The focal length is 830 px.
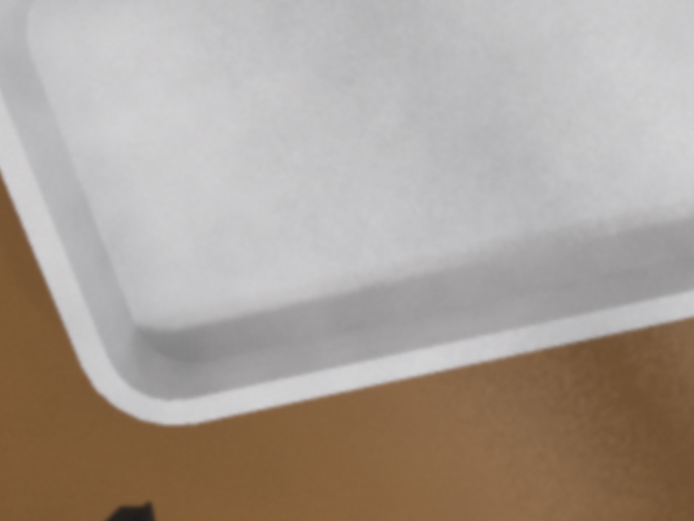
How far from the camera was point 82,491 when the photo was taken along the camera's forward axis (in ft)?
0.93

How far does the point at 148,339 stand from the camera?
25.8 centimetres

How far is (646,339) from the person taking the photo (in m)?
0.25

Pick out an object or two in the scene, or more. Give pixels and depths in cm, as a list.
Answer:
- tray [435,100]: 22.4 cm

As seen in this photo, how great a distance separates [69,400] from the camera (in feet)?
0.89

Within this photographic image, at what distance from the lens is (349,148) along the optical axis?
0.23 metres

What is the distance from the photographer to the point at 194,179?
0.24 meters
